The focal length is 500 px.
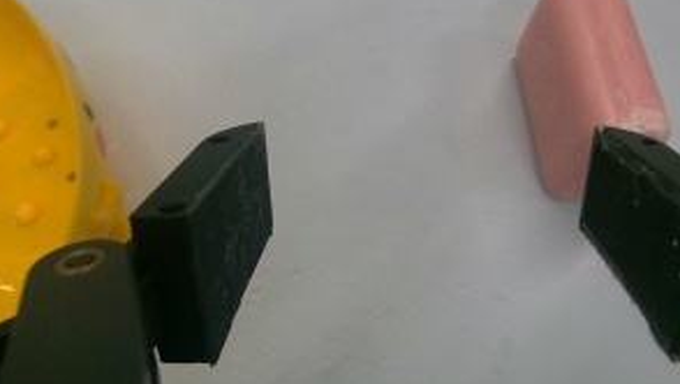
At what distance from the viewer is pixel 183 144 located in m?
0.214

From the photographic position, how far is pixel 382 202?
201mm

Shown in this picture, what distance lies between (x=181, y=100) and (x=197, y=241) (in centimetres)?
15.7

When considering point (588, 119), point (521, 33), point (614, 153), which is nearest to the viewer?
point (614, 153)

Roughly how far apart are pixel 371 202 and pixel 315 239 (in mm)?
26

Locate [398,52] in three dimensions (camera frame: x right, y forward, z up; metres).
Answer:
(0.028, 0.228, 0.065)

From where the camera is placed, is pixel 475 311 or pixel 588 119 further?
pixel 475 311

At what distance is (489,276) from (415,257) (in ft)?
0.096

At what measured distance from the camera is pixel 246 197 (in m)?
0.099

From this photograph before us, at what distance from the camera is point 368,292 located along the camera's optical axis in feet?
0.619

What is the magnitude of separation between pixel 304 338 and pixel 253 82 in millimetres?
111

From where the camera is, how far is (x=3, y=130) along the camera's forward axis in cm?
19.1

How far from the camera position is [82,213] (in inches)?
5.84

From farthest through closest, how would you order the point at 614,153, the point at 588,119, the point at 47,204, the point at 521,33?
the point at 521,33 > the point at 47,204 > the point at 588,119 > the point at 614,153

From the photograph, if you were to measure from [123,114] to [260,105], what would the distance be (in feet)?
0.185

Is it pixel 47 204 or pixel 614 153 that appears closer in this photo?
pixel 614 153

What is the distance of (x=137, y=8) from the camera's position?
0.241 m

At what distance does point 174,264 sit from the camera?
0.078 meters

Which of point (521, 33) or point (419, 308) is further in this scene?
point (521, 33)

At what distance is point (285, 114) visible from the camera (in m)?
0.218

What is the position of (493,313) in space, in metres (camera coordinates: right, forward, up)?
(0.058, 0.184, -0.045)

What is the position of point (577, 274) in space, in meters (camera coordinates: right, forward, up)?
(0.092, 0.188, -0.032)

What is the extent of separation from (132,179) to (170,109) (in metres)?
0.033
